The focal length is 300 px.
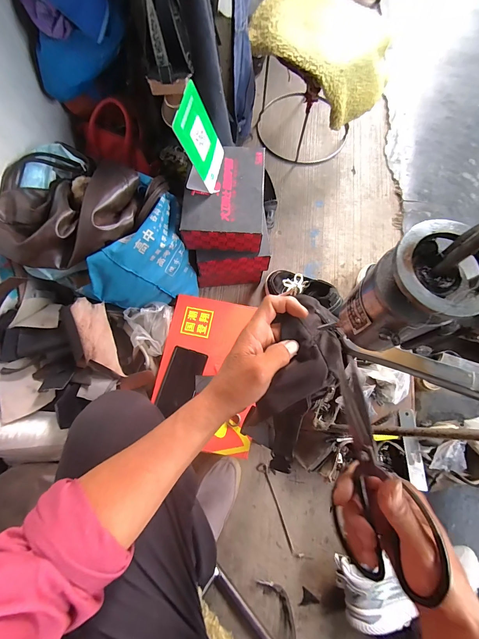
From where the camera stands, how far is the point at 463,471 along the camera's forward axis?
2.139 ft

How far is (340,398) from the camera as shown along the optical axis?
644 mm

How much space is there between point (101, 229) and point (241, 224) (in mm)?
265

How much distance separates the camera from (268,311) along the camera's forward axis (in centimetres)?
33.8

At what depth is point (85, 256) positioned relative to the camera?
0.565 m

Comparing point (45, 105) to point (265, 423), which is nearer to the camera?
point (265, 423)

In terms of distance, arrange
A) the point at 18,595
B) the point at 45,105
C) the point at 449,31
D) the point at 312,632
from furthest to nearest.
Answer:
1. the point at 449,31
2. the point at 45,105
3. the point at 312,632
4. the point at 18,595

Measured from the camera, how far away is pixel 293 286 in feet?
2.285

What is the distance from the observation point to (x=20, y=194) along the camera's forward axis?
560mm

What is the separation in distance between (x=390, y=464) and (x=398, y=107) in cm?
102.6

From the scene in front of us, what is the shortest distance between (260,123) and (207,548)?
110.8 cm

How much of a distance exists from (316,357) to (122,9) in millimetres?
682

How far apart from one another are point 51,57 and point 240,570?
1.091 metres

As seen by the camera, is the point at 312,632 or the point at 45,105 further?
the point at 45,105

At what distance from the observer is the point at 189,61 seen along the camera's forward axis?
51.8cm

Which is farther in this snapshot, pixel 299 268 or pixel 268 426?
pixel 299 268

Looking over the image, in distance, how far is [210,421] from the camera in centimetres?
31.6

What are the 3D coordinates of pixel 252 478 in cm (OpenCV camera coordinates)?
(3.0, 36.4, 68.8)

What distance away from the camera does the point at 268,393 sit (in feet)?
1.076

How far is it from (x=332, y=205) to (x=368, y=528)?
812 millimetres

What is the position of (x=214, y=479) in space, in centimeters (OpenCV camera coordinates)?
(-5.3, 34.4, 64.6)

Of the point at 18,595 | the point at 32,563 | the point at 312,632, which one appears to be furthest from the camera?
the point at 312,632

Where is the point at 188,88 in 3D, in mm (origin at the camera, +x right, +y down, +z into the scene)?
(-87, -390, 508)
